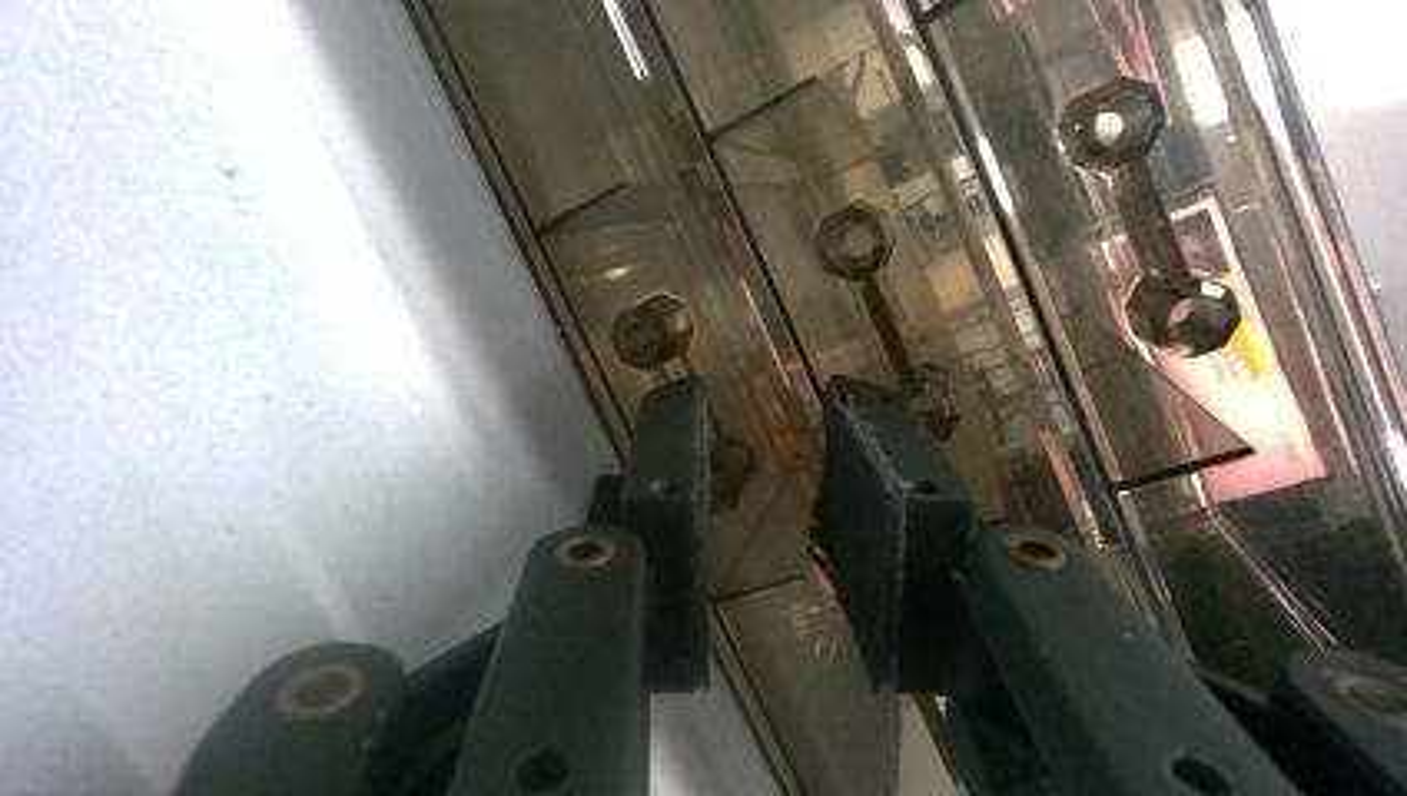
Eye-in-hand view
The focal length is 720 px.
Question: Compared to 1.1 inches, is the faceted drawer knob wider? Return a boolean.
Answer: false

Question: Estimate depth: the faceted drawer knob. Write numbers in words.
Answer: four inches

